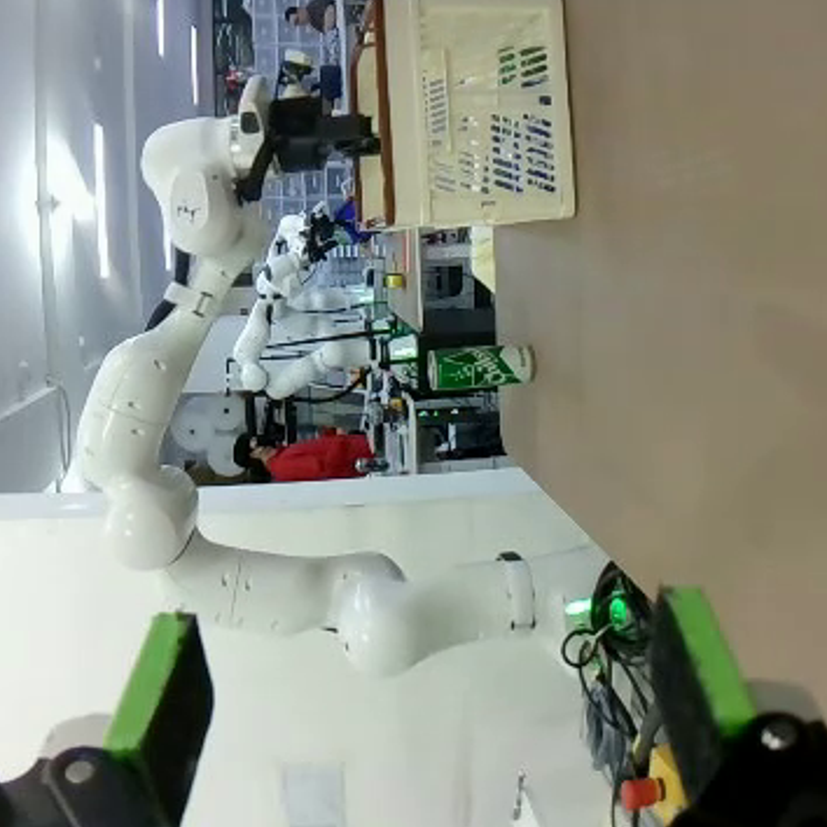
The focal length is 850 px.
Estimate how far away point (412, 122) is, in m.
0.807
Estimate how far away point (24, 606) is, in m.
1.525
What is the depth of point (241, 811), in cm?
149.0
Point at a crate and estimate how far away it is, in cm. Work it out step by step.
Position in the image: (475, 61)
Opposite edges: (392, 109), (567, 100)
Apparent size = √((567 - 392)² + (109 - 100)²) = 175 px
Real size ≈ 17.5 cm
Distance from the camera = focal length × real size / apparent size = 850 × 17.5 / 175 = 85.0 cm
